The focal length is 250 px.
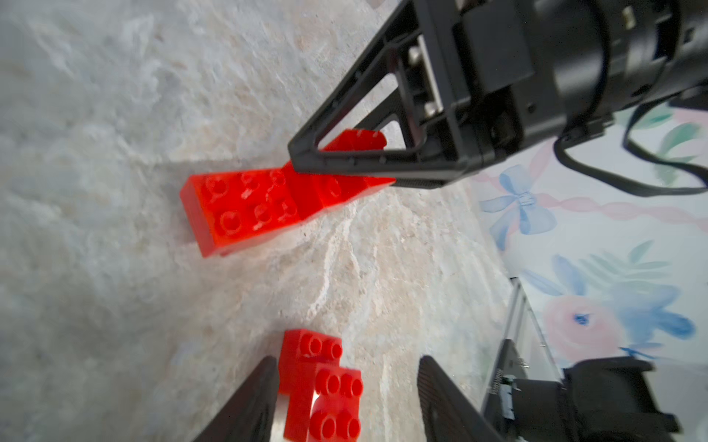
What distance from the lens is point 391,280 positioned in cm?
24.3

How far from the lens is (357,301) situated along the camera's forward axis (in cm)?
20.3

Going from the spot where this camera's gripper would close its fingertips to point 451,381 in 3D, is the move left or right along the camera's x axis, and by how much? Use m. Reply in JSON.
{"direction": "right", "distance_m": 0.032}

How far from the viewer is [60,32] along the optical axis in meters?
0.119

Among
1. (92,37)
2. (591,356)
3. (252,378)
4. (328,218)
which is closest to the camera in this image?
(252,378)

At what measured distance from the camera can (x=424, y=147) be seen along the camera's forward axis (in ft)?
0.324

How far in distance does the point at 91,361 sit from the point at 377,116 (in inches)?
7.03

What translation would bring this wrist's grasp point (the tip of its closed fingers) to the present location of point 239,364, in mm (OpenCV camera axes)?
(-58, 19, 36)

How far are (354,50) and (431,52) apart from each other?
29.3 cm

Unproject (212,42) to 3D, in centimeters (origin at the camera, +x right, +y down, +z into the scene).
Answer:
(-9.8, -12.4, 17.9)

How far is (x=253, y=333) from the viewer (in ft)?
0.461

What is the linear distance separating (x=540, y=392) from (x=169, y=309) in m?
0.391

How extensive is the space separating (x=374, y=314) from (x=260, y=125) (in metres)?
0.170

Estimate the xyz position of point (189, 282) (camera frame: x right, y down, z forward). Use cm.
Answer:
(-8.1, 2.8, 12.6)

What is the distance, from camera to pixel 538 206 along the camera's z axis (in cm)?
50.8

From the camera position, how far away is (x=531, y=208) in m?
0.516

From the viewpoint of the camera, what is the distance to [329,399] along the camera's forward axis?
0.121 metres

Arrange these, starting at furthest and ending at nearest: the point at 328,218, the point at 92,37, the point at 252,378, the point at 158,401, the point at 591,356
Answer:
the point at 591,356, the point at 328,218, the point at 92,37, the point at 158,401, the point at 252,378

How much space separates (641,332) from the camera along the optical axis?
0.453 metres

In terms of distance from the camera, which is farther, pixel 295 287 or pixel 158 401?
pixel 295 287

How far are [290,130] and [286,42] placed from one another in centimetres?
9.5

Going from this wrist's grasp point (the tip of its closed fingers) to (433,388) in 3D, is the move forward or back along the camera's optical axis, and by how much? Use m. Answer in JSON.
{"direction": "back", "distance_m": 0.017}

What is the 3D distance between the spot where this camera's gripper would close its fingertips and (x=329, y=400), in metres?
0.041

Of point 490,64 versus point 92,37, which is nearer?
point 490,64

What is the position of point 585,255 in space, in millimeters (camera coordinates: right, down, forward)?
(458, 54, 479)

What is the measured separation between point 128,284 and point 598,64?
213mm

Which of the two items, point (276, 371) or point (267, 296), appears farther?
point (267, 296)
